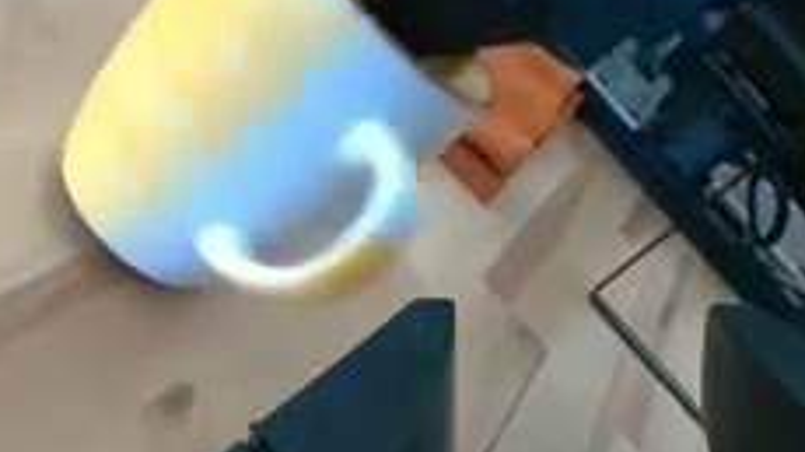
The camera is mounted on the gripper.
If only the right half of the picture were kept, would the mug be cropped out?
=> yes
To move the mug farther from the middle of the picture, which way would it have to go, right or left?
=> left
Suppose the picture is drawn on a screen starting at its bottom row. Which shows up first, the pale handle or the mug?
=> the pale handle
